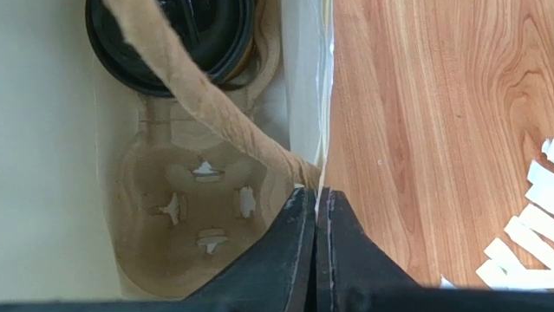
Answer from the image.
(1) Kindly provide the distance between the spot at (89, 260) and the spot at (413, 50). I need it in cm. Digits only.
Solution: 25.1
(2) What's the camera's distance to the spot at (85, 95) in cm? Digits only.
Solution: 32.4
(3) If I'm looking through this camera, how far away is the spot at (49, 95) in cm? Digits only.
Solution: 29.0
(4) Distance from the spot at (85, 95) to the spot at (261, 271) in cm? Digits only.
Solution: 26.2
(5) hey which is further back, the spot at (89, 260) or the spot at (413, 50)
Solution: spot at (413, 50)
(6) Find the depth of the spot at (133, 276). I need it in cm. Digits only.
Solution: 34.6
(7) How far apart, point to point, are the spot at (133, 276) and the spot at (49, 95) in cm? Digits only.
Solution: 12.1
